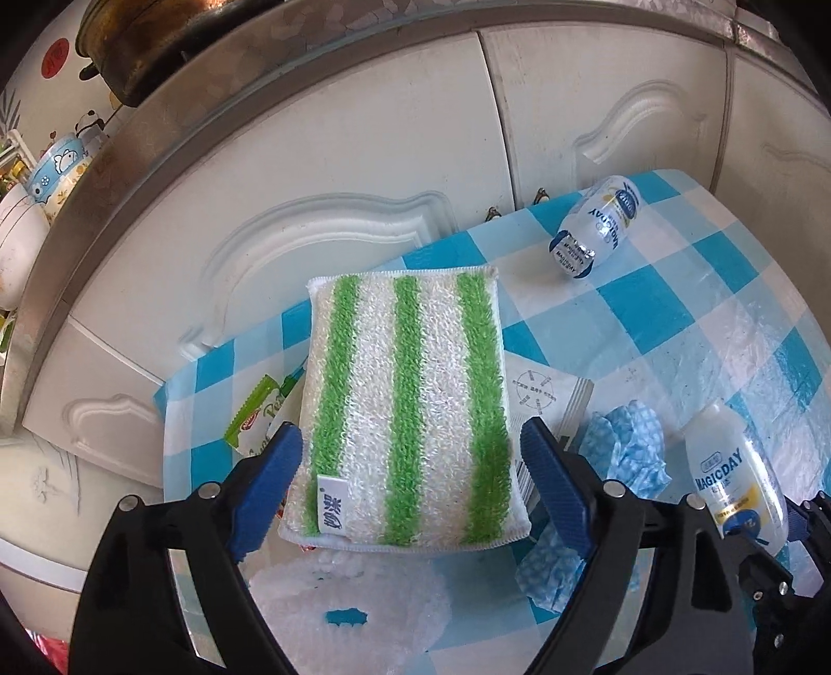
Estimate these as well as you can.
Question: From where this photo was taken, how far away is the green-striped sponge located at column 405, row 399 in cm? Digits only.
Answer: 12.3

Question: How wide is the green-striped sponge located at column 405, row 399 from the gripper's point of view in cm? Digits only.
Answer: 8.3

